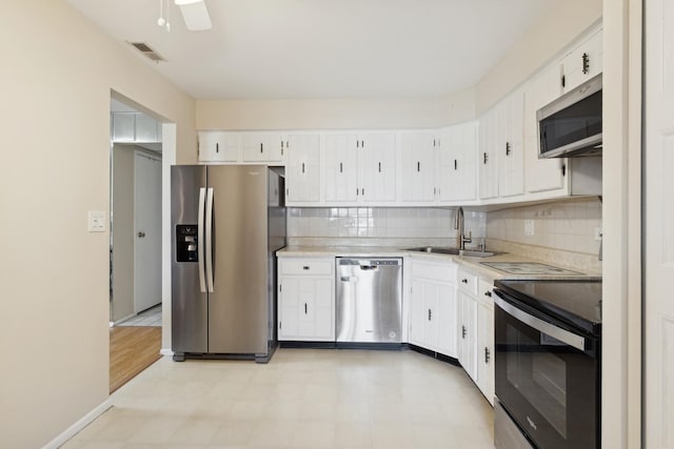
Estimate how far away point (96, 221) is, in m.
2.148
